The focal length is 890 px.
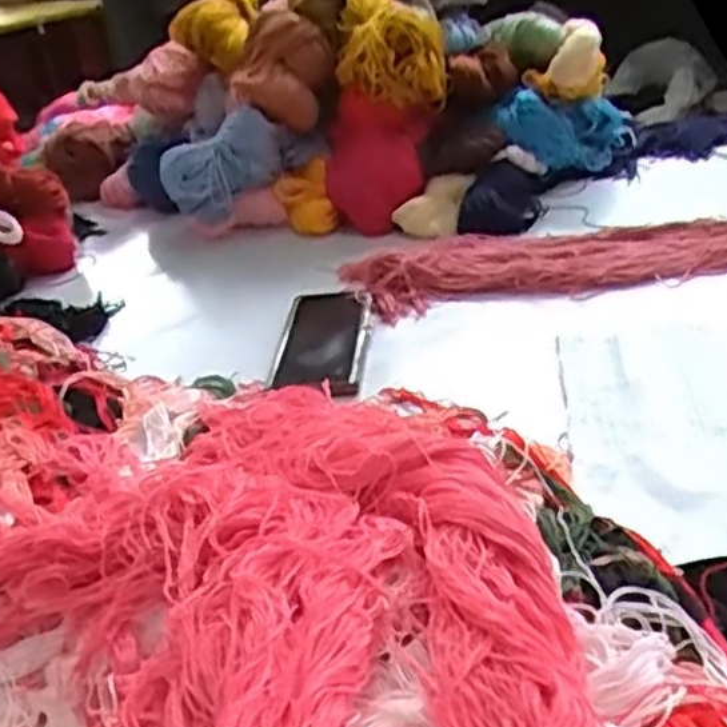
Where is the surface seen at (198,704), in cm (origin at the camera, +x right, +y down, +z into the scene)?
(-6.7, 13.9, 36.2)

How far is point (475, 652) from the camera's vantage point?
358mm

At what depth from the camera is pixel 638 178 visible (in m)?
1.038

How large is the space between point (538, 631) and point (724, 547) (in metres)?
0.178

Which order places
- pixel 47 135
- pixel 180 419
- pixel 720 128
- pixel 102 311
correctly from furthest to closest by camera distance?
1. pixel 47 135
2. pixel 720 128
3. pixel 102 311
4. pixel 180 419

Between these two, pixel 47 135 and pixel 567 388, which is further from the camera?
pixel 47 135

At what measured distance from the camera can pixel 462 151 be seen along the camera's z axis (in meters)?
0.982

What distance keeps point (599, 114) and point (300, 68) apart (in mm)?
356

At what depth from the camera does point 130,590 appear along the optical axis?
44.4 cm

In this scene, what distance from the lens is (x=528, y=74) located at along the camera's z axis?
40.51 inches

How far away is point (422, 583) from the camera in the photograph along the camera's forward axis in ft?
1.375

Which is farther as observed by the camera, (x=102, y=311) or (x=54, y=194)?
(x=54, y=194)

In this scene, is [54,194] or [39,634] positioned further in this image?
[54,194]

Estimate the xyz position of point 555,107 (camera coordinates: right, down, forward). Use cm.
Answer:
(22.1, -29.5, 102.6)

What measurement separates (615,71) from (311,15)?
6.297ft

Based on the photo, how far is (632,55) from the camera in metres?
2.553

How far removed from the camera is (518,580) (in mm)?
395

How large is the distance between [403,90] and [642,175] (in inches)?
12.21

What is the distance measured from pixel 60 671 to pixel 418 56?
2.417ft

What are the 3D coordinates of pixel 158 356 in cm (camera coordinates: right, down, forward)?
(-19.6, -0.6, 86.0)

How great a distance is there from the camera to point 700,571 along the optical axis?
1.543 feet

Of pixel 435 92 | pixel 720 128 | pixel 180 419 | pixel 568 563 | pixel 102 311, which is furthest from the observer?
pixel 720 128

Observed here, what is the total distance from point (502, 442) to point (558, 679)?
0.217m
